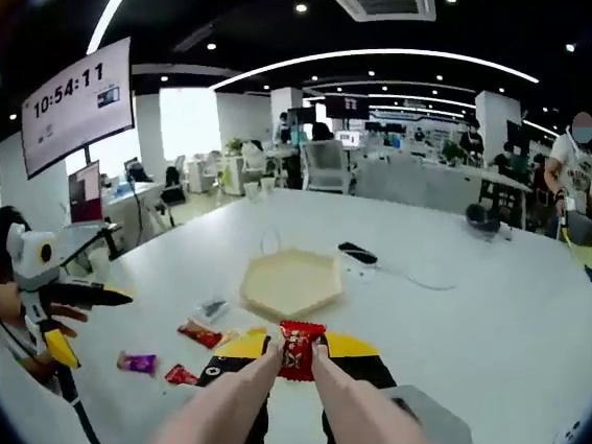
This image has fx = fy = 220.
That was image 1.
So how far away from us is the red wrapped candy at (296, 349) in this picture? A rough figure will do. ~108 millimetres
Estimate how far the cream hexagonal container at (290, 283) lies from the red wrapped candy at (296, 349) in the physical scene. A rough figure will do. ~354 millimetres
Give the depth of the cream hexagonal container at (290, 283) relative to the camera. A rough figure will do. ~457 millimetres
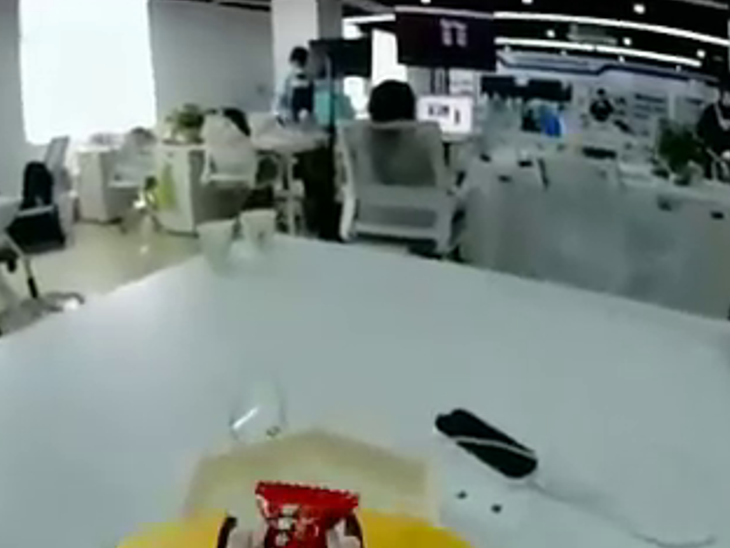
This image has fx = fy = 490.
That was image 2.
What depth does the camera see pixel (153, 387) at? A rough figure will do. ~536 millimetres
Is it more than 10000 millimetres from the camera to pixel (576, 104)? No
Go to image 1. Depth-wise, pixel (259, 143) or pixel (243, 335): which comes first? Pixel (243, 335)
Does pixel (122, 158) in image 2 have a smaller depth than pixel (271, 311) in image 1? No
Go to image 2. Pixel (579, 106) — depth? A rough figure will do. ~5435 millimetres
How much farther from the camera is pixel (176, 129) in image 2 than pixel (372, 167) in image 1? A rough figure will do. 2890 millimetres
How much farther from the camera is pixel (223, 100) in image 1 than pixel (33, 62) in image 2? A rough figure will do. 1311 millimetres
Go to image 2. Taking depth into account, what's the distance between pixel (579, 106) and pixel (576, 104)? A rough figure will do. ~40 millimetres
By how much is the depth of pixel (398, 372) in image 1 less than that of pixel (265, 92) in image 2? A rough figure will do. 6267 millimetres
